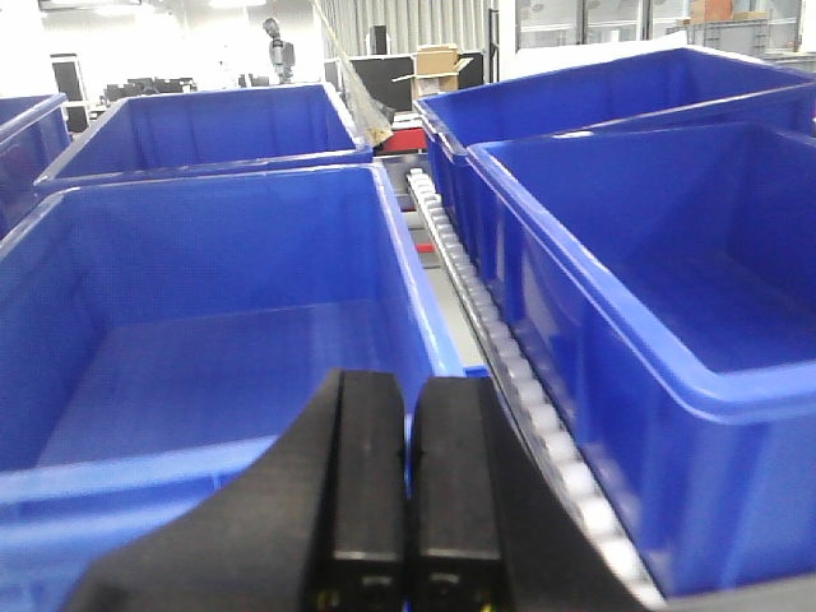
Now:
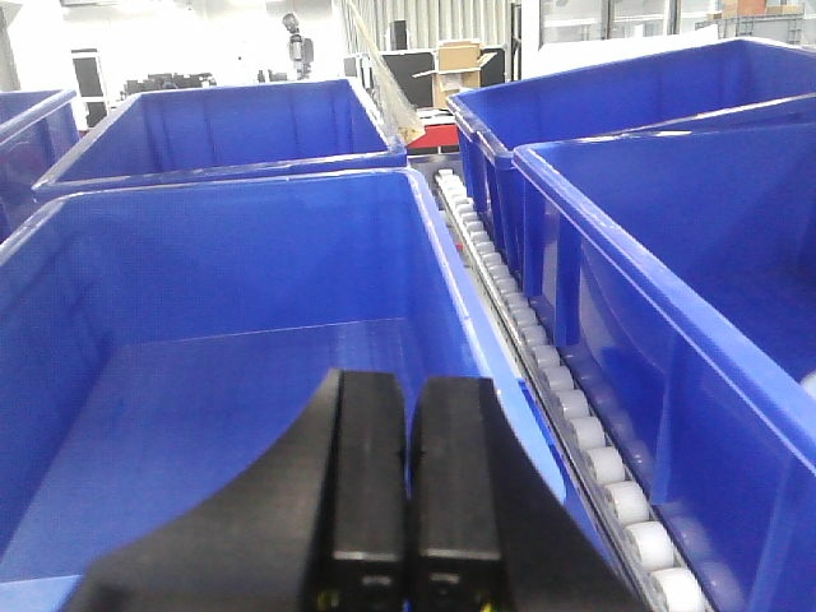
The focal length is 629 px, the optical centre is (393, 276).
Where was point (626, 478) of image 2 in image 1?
[559, 428]
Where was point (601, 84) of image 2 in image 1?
[557, 89]
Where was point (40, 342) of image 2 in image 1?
[44, 319]
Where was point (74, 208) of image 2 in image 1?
[73, 201]
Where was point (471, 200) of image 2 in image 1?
[438, 197]
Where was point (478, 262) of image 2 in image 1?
[443, 251]
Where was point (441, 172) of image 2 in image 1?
[412, 171]
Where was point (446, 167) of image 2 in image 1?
[417, 167]
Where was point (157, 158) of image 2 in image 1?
[145, 157]
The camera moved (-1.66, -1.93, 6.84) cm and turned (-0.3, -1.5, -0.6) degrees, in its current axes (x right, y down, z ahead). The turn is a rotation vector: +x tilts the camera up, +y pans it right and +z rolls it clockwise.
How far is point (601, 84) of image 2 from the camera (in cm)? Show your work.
Match in image 1: (557, 89)
Lens distortion: small
Corrected for the turn = (557, 89) rotated by (0.3, 1.5, 0.6) degrees = (577, 86)
Parallax in x = 577 - 601 = -24 px
Pixels from centre = 577 - 393 = 184 px
Depth = (focal length * move right - pixels from centre * move ahead) / parallax = (629 * (-1.66) - 184 * 6.84) / (-24) = (-1044.14 - 1258.56) / (-24) = -2302.7 / (-24) = 95.9 cm
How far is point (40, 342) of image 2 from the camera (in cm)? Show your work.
Match in image 1: (44, 319)
Lens distortion: small
Corrected for the turn = (44, 319) rotated by (0.3, 1.5, 0.6) degrees = (65, 312)
Parallax in y = 312 - 342 = -30 px
Pixels from centre = 312 - 276 = 36 px
Depth = (focal length * move down - pixels from centre * move ahead) / parallax = (629 * (-1.93) - 36 * 6.84) / (-30) = (-1213.97 - 246.24) / (-30) = -1460.21 / (-30) = 48.7 cm
